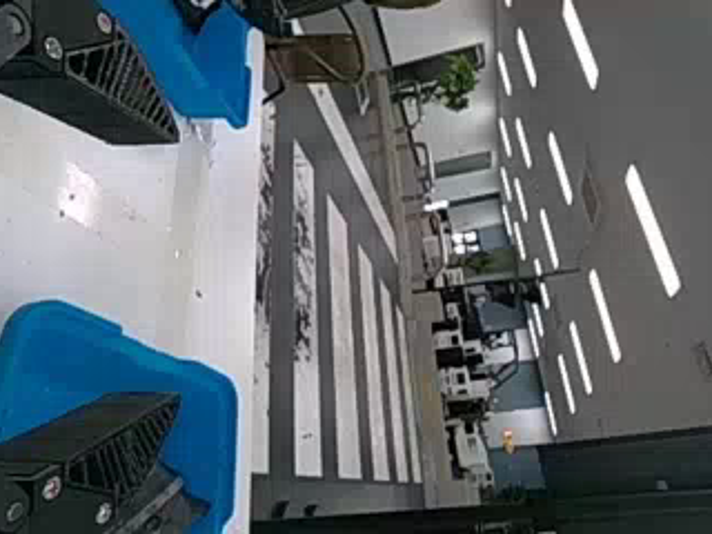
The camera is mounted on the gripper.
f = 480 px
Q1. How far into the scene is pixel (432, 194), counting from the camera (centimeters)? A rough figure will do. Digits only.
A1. 821

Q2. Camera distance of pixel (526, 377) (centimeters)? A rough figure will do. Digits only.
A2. 987

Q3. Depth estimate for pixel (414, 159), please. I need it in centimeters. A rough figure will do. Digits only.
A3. 808

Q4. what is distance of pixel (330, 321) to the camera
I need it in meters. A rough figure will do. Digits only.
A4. 3.56

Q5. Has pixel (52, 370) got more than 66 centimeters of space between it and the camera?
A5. No

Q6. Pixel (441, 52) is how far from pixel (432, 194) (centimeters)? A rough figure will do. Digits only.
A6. 224

